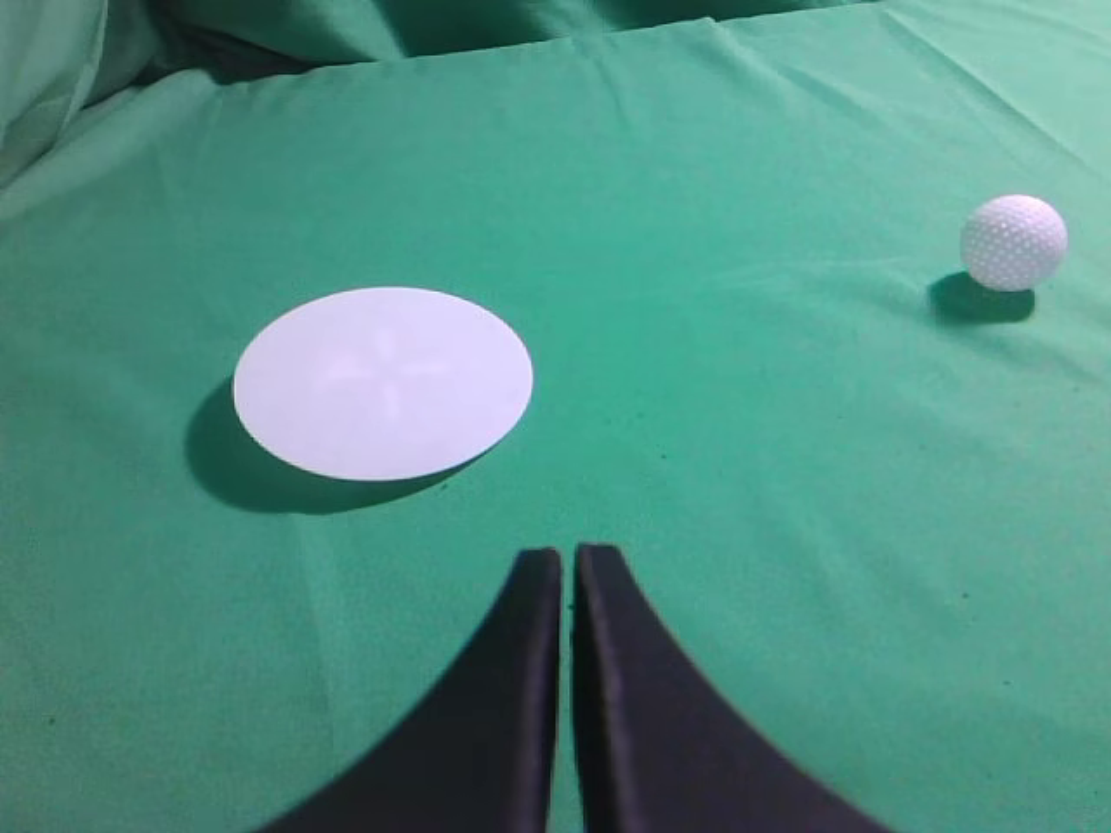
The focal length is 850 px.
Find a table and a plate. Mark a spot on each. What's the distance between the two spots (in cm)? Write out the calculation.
Table: pixel (749, 434), depth ≈ 31.6 cm
Plate: pixel (384, 380), depth ≈ 34.4 cm
Gap in the image plane ≈ 14.2 cm
Depth gap = 34.4 − 31.6 = 2.8 cm
Distance = √(gap in the image plane² + depth gap²) = √(14.2² + 2.8²) = 14.5 cm
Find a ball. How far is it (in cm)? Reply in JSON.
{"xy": [1012, 238], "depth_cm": 34.6}
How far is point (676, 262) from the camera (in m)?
0.409
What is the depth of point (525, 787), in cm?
6.6
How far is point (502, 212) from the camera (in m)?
0.460
